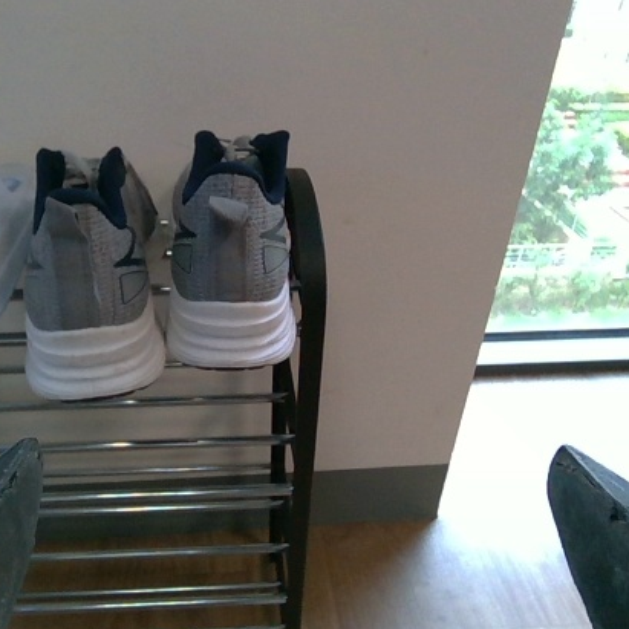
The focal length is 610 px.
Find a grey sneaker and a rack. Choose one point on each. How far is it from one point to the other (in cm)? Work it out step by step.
Grey sneaker: at (91, 328), depth ~ 33.7 cm
Rack: at (166, 568), depth ~ 79.8 cm
Difference across the image ~ 32.0 cm
Depth difference = 79.8 - 33.7 = 46.1 cm
Distance = sqrt(difference across the image**2 + depth difference**2) = sqrt(32.0**2 + 46.1**2) = 56.1 cm
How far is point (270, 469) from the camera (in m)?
0.761
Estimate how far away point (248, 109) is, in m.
0.510
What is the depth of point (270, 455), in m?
0.773
